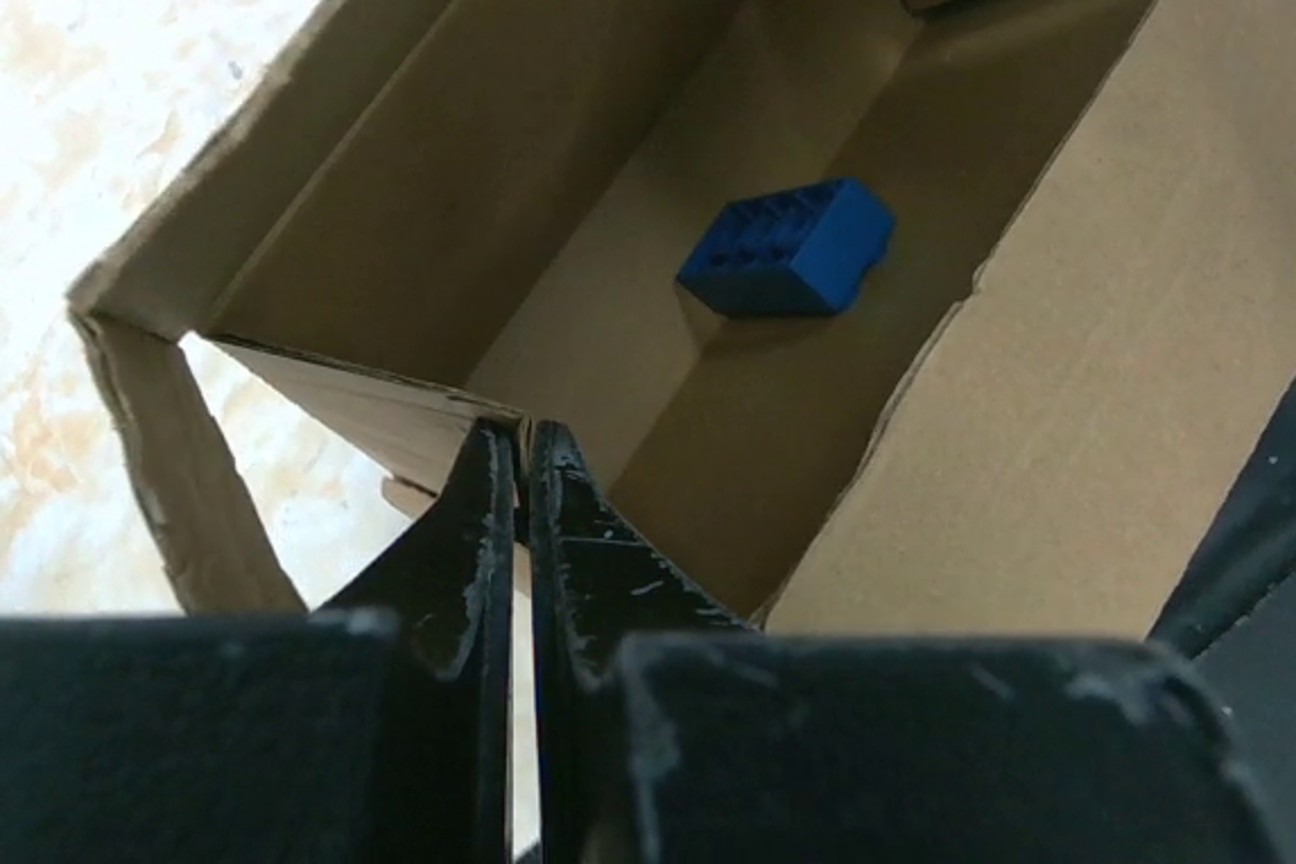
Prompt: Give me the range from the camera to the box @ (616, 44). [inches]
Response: Roughly 10.0 in from the viewpoint.

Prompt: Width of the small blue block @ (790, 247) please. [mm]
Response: Close to 37 mm.

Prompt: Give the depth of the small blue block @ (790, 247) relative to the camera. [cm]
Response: 26.9 cm or so.

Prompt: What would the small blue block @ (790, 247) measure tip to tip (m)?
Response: Somewhere around 0.063 m.

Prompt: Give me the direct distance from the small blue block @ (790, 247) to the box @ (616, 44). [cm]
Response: 7.3 cm or so.

